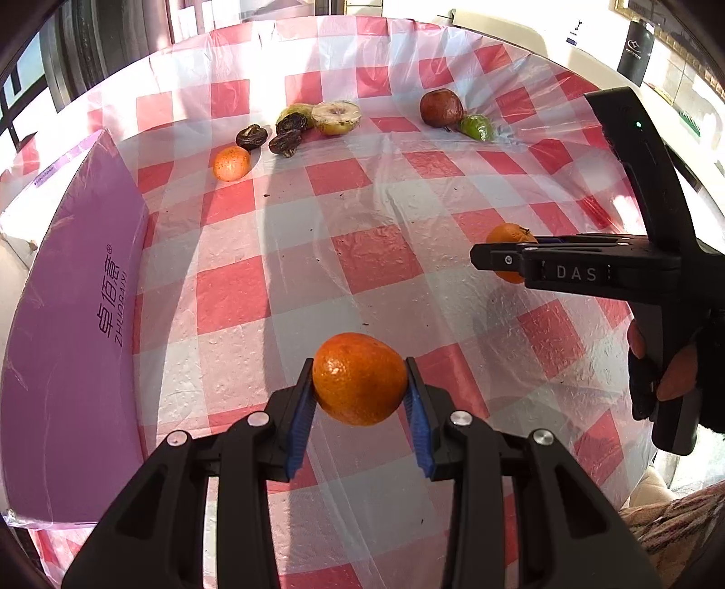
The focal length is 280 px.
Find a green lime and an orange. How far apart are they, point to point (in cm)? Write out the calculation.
Green lime: at (474, 125), depth ~ 32.2 cm
Orange: at (358, 375), depth ~ 10.0 cm
Difference in the image plane ~ 32.1 cm
Depth difference = 32.2 - 10.0 = 22.2 cm
Distance = sqrt(difference in the image plane**2 + depth difference**2) = sqrt(32.1**2 + 22.2**2) = 39.0 cm
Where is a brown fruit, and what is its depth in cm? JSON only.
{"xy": [442, 109], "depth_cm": 30.6}
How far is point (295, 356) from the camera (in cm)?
16.8
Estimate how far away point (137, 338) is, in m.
0.164
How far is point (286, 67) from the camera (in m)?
0.278
